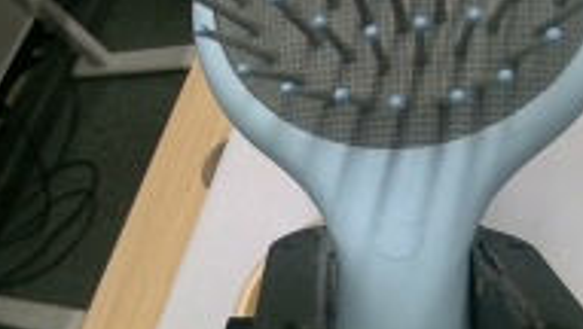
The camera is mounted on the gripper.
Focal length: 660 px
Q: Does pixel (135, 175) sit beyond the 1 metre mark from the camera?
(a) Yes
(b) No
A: a
